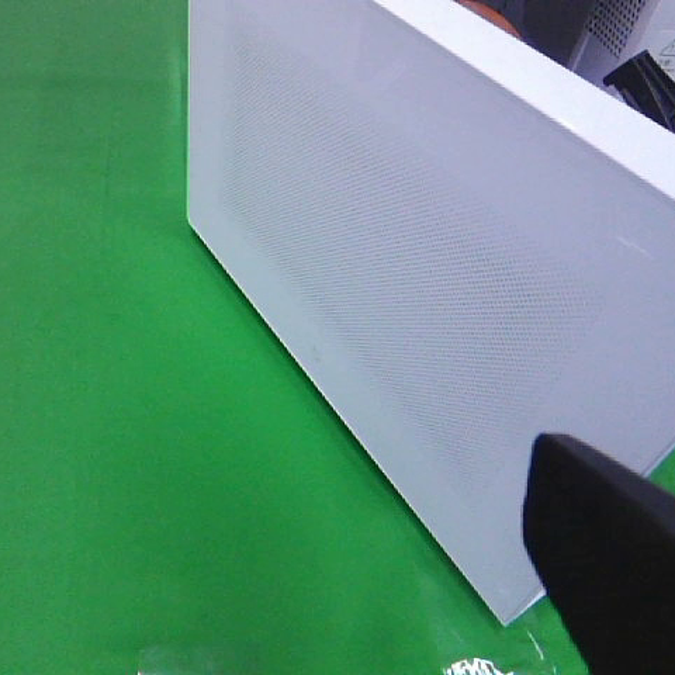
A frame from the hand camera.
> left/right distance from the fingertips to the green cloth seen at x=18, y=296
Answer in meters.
Left 0.164 m
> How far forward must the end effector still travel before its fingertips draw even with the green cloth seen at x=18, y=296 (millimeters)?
Roughly 371 mm
